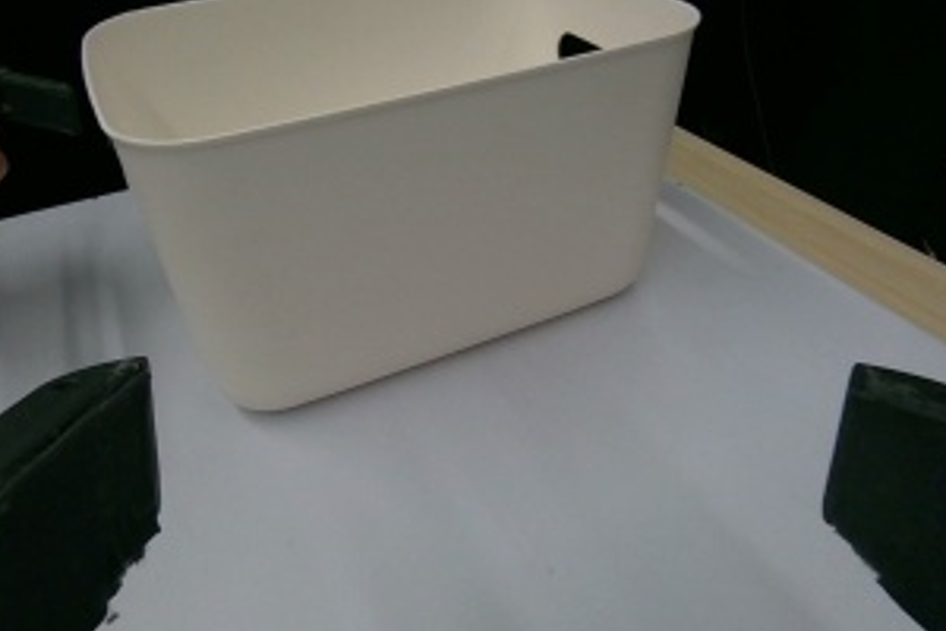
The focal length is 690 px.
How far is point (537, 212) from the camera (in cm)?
31.4
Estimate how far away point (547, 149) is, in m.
0.293
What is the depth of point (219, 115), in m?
0.398
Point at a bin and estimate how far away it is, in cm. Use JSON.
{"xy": [386, 127], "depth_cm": 25.3}
